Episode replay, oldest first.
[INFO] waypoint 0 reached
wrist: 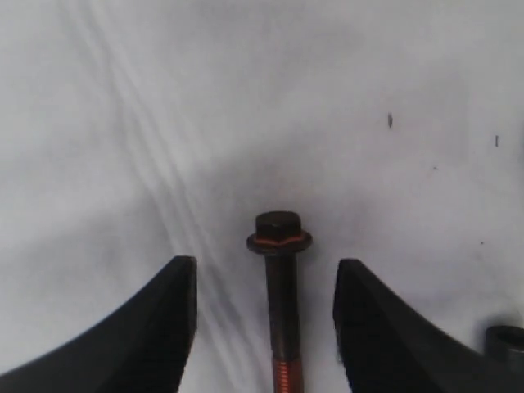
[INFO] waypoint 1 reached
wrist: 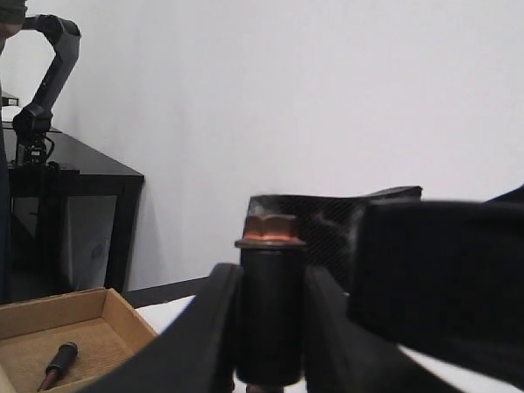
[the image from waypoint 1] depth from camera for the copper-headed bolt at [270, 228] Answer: 11.4cm.
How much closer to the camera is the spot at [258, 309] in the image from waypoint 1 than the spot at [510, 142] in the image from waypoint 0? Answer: 2.3cm.
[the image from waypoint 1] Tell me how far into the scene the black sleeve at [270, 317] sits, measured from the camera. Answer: 10.9cm.
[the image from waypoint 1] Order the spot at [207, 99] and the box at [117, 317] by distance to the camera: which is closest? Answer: The box at [117, 317].
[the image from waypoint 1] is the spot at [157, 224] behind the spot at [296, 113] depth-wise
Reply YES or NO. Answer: YES.
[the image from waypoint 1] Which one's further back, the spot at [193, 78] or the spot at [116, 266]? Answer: The spot at [116, 266].
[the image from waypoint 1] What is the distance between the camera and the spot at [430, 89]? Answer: 71.5cm.
